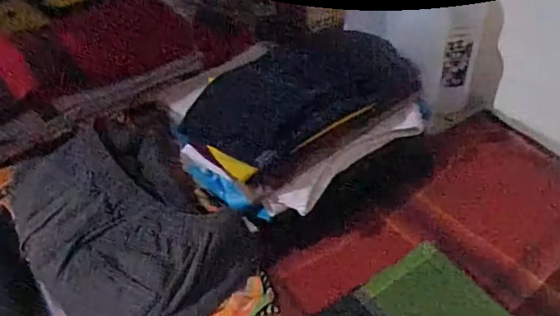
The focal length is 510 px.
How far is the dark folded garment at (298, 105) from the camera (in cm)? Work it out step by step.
Edge pixels: (193, 144), (390, 42)
Actual size: about 26.6 cm
Size in pixels = sqrt((390 - 193)^2 + (144 - 42)^2) = 222 px
Depth = focal length * actual size / size in pixels = 510 * 26.6 / 222 = 61.1 cm
